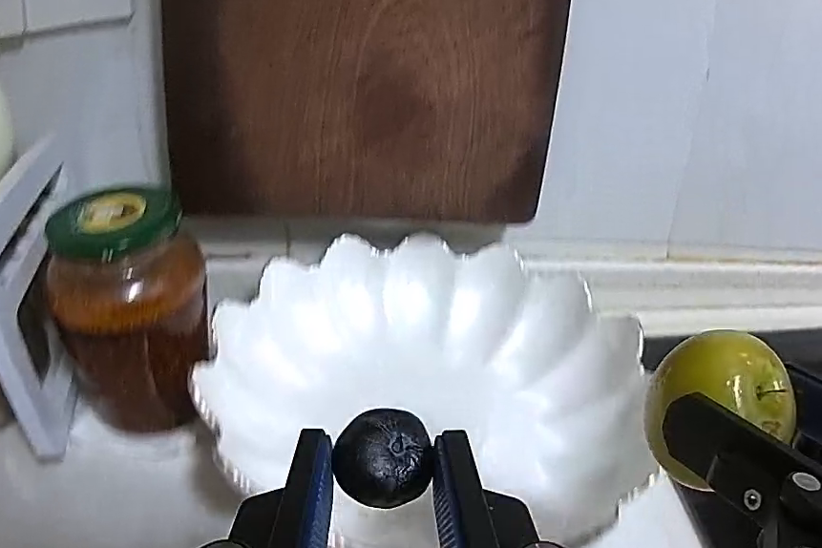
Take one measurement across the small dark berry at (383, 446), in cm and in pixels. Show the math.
True size: about 2.2 cm
Edges: (383, 409), (383, 510)
Size in pixels = 510 - 409 = 101 px
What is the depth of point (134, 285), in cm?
30.2
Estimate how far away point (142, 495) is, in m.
0.321
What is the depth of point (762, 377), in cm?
13.7
